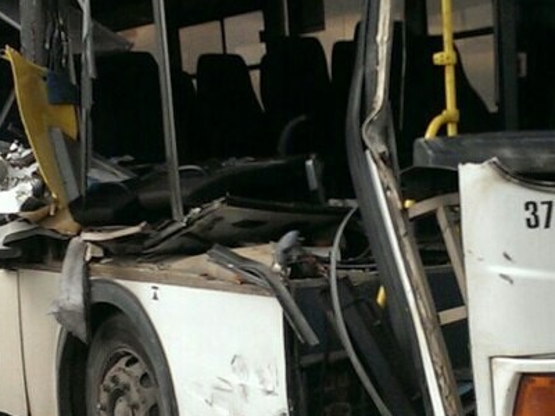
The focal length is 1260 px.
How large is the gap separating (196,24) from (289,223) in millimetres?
2703

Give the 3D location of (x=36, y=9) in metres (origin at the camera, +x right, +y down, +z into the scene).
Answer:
(-1.17, -0.97, 6.22)

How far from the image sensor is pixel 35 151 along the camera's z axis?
5.98 m

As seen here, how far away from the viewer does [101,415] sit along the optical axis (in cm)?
588

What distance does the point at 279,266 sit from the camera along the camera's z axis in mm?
4607

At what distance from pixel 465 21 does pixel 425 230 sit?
1173mm

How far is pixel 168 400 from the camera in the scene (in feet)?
17.1

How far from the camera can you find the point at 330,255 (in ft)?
14.9

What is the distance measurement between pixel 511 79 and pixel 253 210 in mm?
1245

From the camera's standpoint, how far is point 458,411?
3.74 m

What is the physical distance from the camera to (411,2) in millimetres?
5233

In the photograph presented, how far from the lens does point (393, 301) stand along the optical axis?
13.0 ft

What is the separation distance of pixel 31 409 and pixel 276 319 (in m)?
2.54

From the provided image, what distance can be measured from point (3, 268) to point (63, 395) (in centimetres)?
92

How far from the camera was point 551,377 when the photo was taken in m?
3.52

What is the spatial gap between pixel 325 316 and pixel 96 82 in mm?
2839

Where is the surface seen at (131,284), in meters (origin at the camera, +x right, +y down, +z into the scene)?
(-0.63, 0.33, 5.48)

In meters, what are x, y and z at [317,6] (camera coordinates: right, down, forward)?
(0.22, -1.12, 6.99)
